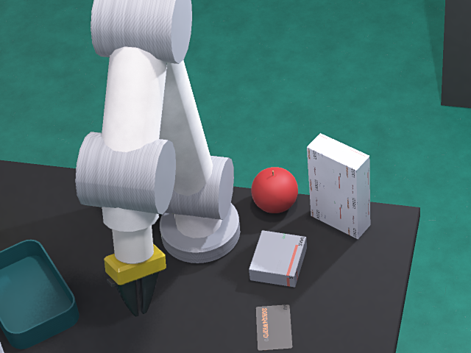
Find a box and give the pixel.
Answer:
(278, 258)

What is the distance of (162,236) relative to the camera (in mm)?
2162

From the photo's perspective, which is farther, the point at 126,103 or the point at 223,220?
the point at 223,220

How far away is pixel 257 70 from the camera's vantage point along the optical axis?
346.2 cm

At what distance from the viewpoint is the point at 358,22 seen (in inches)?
140.38

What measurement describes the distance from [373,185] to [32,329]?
1299 mm

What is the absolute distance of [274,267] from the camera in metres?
2.096

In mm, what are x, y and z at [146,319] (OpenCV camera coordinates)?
(-143, 229, 2080)

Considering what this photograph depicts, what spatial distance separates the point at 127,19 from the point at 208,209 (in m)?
0.462

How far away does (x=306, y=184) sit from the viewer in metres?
3.158

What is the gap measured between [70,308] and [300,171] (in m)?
1.231

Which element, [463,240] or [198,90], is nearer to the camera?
[463,240]

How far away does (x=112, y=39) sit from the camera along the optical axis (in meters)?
1.711

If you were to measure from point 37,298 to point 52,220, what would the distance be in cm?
17.4

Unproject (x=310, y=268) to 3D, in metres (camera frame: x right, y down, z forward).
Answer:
(0.122, 0.151, 2.125)

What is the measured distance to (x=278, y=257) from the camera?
2.110 meters

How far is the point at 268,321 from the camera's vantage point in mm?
2056

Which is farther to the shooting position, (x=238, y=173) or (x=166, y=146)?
(x=238, y=173)

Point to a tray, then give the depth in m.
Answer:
[33,296], 2.129 m
